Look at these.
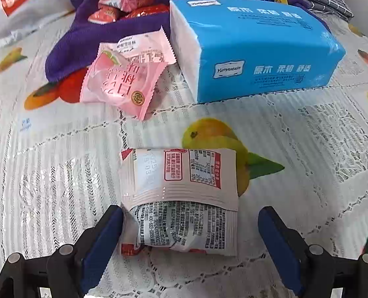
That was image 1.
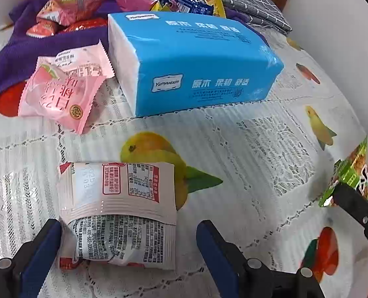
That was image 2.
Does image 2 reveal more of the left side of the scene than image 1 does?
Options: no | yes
no
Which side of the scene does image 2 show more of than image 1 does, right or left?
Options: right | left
right
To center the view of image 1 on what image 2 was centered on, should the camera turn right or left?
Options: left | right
right
